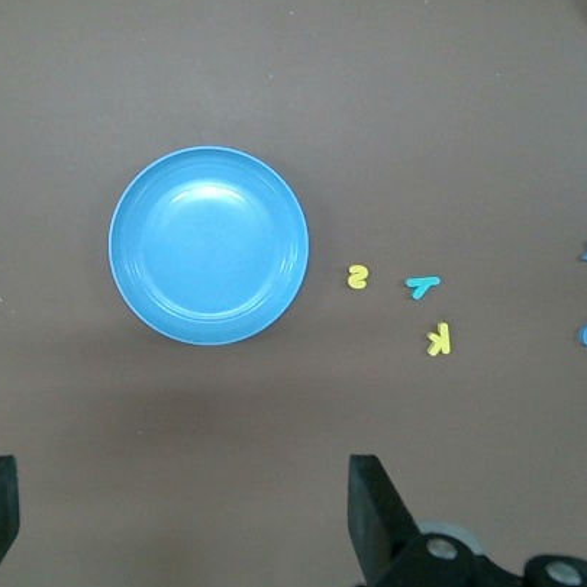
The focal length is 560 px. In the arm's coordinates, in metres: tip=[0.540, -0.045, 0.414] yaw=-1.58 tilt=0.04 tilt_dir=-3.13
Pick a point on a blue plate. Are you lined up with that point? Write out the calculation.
Blue plate: at (207, 228)
Spot straight below the gripper: (210, 265)
Offset right in the picture: about -0.002 m
Offset up in the picture: about 0.038 m
Picture right, in the arm's axes = (cos(yaw), sin(yaw)) = (cos(-1.58), sin(-1.58)) = (-0.009, -1.000)
Picture up, in the arm's axes = (-sin(yaw), cos(yaw)) = (1.000, -0.009)
Move = offset right * picture right + offset up * picture up = -0.002 * (-0.009, -1.000) + 0.038 * (1.000, -0.009) = (0.038, 0.002) m
Goal = tip + move = (0.540, -0.045) + (0.038, 0.002) = (0.578, -0.043) m
Length of the move = sqrt(0.038^2 + 0.002^2) = 0.038 m
Lined up (within 0.02 m)? 0.038 >= 0.02, so no
